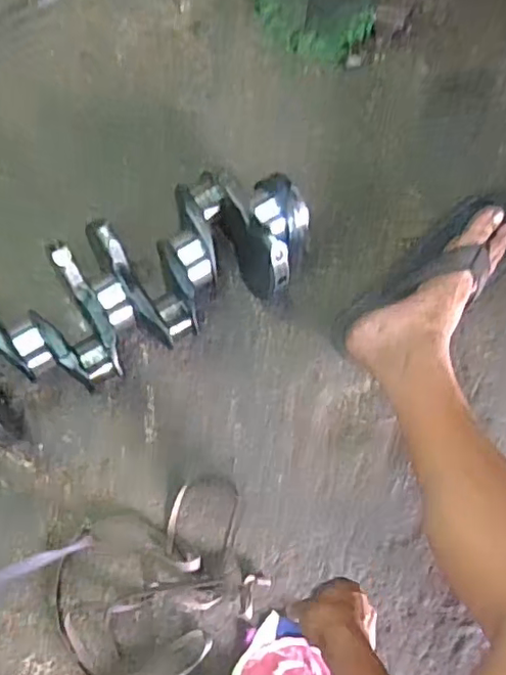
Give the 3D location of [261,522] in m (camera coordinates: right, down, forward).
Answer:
(0.010, 0.235, 0.727)

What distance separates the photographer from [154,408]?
74.4 cm

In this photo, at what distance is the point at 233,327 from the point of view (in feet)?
2.59

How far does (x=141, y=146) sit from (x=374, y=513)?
570mm

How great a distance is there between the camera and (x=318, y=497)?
0.75 metres

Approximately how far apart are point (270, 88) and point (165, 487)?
0.55m

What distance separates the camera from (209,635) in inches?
26.23

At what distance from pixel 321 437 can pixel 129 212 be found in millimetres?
387

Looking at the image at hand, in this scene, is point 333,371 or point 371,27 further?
point 371,27

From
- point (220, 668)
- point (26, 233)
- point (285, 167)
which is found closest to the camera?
point (220, 668)

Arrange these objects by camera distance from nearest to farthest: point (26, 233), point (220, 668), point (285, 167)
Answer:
1. point (220, 668)
2. point (26, 233)
3. point (285, 167)

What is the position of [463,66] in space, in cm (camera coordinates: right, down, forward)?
(29.6, -36.7, 96.1)

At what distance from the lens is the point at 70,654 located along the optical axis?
0.65 metres

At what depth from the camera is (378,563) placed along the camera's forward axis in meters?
0.74

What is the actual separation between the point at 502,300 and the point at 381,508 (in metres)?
0.34

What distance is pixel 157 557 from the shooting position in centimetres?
69.1

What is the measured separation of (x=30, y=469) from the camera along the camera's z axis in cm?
70.0

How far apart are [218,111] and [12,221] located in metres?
0.31

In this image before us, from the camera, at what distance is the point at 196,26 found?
90.5 centimetres

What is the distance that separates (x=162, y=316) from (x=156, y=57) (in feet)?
1.29

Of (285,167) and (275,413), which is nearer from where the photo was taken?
(275,413)

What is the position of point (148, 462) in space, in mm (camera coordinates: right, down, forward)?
(-131, 159, 728)
